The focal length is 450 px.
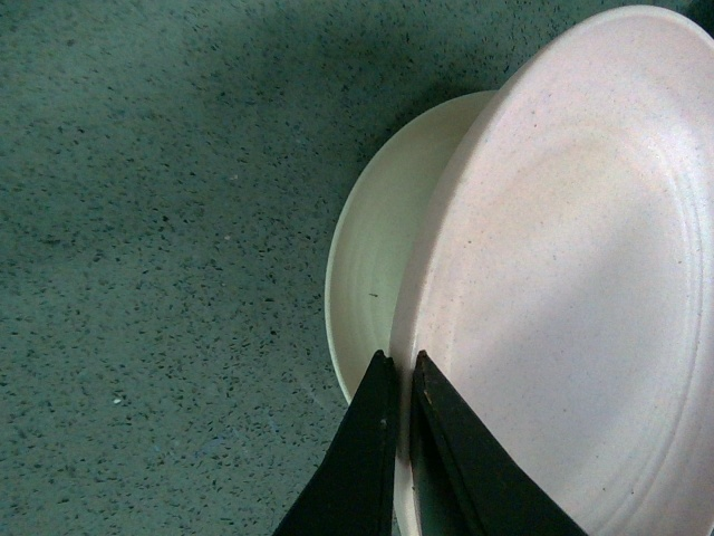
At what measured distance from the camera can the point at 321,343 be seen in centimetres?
23.1

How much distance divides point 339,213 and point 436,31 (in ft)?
0.41

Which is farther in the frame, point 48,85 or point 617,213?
point 48,85

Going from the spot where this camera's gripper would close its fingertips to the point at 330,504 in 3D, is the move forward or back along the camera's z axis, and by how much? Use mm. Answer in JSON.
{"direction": "back", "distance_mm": 42}

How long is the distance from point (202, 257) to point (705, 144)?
223mm

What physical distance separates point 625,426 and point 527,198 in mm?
109

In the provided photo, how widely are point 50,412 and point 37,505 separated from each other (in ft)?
0.13

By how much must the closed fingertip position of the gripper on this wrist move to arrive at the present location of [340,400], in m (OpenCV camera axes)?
(-0.017, 0.044, 0.131)

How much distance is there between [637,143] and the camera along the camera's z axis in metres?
0.17

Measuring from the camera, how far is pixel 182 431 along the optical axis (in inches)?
8.28

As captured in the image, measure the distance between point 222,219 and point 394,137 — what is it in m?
0.09

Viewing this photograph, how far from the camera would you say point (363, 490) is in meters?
0.06

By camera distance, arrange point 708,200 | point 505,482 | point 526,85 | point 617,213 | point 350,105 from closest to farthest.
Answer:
point 505,482 < point 526,85 < point 617,213 < point 708,200 < point 350,105

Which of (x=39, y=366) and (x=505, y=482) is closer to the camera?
(x=505, y=482)

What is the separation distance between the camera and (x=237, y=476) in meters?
0.22

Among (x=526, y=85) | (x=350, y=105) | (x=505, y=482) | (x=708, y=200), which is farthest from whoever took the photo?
(x=350, y=105)

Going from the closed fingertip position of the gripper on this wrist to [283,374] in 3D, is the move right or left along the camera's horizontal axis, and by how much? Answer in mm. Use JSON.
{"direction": "left", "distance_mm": 46}

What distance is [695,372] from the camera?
0.649ft

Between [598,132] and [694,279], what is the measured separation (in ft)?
0.31

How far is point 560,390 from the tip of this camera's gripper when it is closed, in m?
0.08

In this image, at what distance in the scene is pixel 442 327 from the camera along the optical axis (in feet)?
0.41

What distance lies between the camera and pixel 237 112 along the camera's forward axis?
224 millimetres

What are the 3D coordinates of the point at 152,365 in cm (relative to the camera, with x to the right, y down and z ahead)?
(-9.6, 4.3, 20.8)

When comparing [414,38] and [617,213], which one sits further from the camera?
[414,38]

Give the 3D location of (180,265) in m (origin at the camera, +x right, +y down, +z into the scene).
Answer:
(-0.085, -0.005, 0.213)

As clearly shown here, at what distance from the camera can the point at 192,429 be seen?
212 mm

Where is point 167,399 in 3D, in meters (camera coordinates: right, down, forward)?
(-0.089, 0.059, 0.209)
